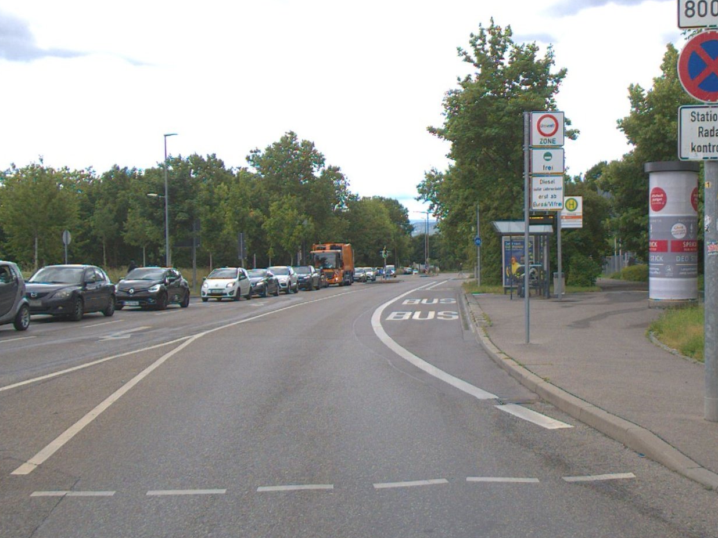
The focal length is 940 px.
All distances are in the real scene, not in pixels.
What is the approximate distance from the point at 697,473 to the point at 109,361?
10.3m

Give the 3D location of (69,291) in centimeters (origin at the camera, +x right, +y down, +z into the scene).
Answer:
(-753, 56, 2532)

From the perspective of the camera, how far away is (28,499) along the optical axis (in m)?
6.49

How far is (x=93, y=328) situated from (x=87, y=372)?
903 centimetres

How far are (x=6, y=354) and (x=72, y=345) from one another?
2.14 meters

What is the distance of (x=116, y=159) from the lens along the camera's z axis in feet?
261

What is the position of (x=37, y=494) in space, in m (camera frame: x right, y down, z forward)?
(-2.17, 1.46, 6.60)

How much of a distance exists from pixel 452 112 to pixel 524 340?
26.7 meters

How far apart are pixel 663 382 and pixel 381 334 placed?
986 cm

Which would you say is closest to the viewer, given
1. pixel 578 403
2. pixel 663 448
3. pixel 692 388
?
pixel 663 448

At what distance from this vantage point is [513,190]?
42014 mm

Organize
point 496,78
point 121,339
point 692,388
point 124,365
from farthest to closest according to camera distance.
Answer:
point 496,78 → point 121,339 → point 124,365 → point 692,388

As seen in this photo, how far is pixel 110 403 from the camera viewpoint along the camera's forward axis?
1055 centimetres

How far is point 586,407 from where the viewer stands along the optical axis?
8.92m

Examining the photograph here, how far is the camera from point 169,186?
5153 centimetres

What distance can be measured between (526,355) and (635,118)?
31.6 metres

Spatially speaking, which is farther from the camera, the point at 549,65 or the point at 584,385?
the point at 549,65

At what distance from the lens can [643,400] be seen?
30.7 ft

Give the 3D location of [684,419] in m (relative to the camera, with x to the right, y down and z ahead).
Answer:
(2.89, 1.28, 8.15)

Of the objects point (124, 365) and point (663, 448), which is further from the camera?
point (124, 365)

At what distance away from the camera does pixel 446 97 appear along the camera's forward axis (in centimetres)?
4265

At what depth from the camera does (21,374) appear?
43.5 ft

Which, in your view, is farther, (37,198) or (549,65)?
(37,198)
